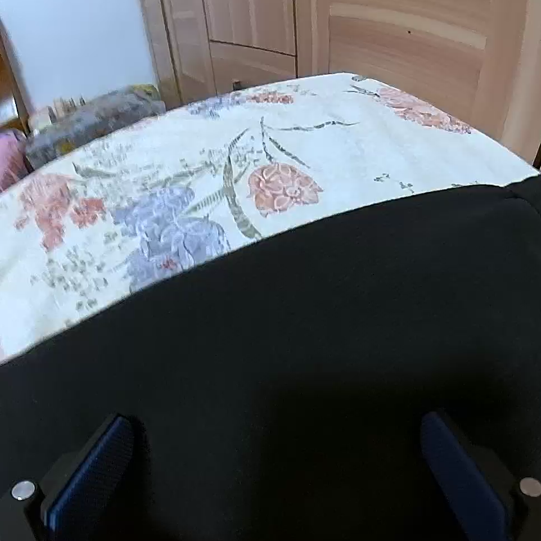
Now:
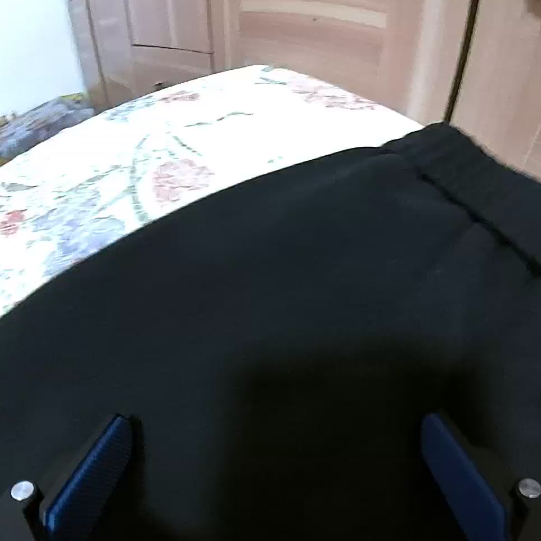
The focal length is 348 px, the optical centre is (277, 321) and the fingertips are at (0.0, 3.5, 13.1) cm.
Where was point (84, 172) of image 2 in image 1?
[171, 167]
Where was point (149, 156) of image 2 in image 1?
[245, 156]
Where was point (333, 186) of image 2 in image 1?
[470, 225]
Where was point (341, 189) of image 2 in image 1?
[472, 227]
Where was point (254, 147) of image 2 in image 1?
[358, 161]
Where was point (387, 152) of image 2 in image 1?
[517, 196]
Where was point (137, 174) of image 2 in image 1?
[233, 175]
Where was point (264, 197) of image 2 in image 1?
[403, 224]
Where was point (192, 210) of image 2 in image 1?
[310, 229]
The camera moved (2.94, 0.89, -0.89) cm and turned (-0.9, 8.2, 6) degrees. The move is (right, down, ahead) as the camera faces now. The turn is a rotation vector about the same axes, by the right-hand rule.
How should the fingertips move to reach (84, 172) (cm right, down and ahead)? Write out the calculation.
Match in image 1: (171, 167)
Lens distortion: too large to triangulate
Depth ≈ 22.3 cm
Right of the camera ≈ -15.1 cm
Down from the camera ≈ -11.6 cm
Offset = (right, down, depth) - fingertips = (-15.1, -11.6, 22.3) - (0.0, 3.5, 13.1) = (-15.1, -15.1, 9.2) cm
Between the fingers? no
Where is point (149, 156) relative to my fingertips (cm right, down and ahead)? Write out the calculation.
Match in image 1: (245, 156)
Lens distortion: too large to triangulate
Depth ≈ 23.0 cm
Right of the camera ≈ -9.8 cm
Down from the camera ≈ -12.6 cm
Offset = (right, down, depth) - fingertips = (-9.8, -12.6, 23.0) - (0.0, 3.5, 13.1) = (-9.8, -16.1, 9.9) cm
Between the fingers? no
